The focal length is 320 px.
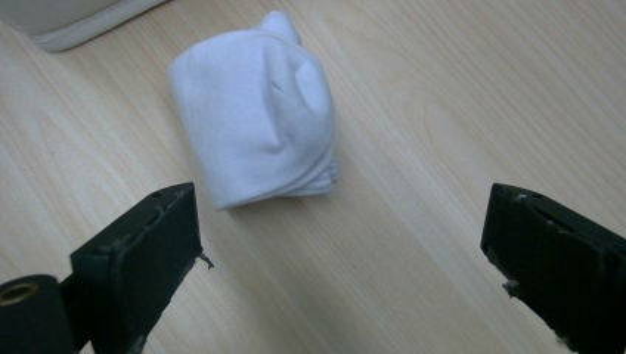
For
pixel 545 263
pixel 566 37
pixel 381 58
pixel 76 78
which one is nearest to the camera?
pixel 545 263

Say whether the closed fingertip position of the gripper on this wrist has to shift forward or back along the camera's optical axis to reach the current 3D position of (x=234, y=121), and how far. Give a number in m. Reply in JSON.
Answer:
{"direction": "forward", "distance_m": 0.036}

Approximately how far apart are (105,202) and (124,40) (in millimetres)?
99

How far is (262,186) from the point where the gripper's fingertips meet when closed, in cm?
4.7

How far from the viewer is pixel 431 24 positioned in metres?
0.229

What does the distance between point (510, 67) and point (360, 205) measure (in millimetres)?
156

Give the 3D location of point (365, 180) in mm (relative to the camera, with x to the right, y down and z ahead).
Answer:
(32, 2, 197)

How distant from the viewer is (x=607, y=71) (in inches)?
9.70

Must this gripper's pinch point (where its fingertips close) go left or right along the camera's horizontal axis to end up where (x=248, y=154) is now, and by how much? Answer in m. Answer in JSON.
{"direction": "left", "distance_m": 0.038}

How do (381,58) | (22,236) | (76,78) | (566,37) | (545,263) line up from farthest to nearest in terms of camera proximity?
(566,37) > (381,58) > (76,78) > (22,236) > (545,263)

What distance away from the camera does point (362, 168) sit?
19.8cm

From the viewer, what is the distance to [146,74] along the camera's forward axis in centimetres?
19.0

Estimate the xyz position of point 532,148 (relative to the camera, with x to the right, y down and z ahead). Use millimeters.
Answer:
(152, -20, 221)

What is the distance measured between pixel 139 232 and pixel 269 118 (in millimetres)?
90

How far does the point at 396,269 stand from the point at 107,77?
7.99 inches

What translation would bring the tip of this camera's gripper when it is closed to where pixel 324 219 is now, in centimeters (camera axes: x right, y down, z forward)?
(-0.2, 1.8, 7.5)

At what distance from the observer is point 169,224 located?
7.5 cm

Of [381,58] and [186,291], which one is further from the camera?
[381,58]

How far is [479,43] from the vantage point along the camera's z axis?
0.233m

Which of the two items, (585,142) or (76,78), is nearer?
(76,78)

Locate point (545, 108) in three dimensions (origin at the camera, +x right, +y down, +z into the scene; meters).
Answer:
(0.168, -0.049, 0.230)

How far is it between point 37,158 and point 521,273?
222 millimetres

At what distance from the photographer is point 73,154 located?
0.174m

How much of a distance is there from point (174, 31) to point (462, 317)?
246 mm

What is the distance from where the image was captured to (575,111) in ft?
0.765

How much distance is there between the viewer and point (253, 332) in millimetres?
169

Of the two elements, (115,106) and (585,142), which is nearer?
(115,106)
